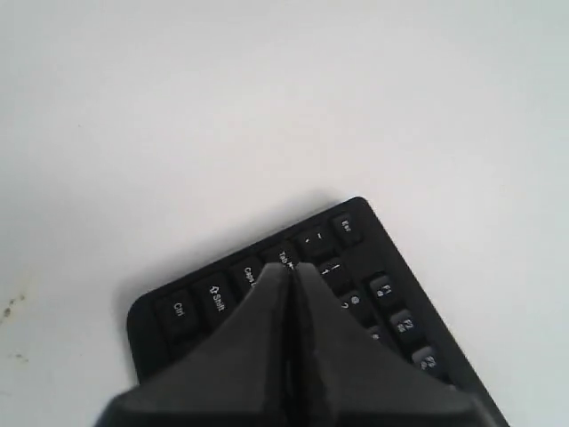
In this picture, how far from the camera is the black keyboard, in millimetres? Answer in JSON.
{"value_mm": 225}
